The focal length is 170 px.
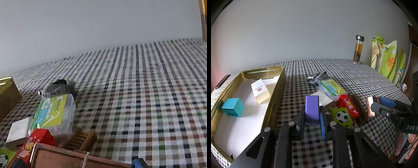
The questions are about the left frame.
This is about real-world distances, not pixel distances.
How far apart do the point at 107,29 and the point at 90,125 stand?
0.361m

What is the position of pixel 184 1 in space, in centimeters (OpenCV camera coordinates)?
(24.9, -26.0, 41.5)

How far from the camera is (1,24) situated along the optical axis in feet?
1.621

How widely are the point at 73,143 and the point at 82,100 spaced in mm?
109

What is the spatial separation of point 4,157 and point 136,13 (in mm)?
474

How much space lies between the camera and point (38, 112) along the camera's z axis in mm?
211

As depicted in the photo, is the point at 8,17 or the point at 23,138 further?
the point at 8,17

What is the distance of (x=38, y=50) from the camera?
538mm

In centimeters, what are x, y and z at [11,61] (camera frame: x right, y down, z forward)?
(-34.7, -9.9, 56.5)

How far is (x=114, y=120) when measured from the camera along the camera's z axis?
0.203m

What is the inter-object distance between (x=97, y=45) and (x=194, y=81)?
13.12 inches

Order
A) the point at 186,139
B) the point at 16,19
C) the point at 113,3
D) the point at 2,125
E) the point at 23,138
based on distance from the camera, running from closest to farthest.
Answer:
the point at 186,139, the point at 23,138, the point at 2,125, the point at 113,3, the point at 16,19

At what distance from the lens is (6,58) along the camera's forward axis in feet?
1.837

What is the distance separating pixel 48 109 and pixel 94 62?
8.91 inches

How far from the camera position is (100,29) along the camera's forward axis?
489 millimetres

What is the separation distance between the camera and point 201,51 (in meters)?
0.363

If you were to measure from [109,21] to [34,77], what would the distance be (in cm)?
27.3

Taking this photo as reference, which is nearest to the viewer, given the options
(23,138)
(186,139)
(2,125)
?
(186,139)

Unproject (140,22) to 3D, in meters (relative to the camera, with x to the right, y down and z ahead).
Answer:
(0.114, -0.188, 0.465)

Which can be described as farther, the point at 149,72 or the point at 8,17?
the point at 8,17

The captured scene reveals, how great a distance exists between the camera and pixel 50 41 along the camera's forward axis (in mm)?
519

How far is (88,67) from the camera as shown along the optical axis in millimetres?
394

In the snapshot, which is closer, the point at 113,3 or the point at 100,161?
the point at 100,161
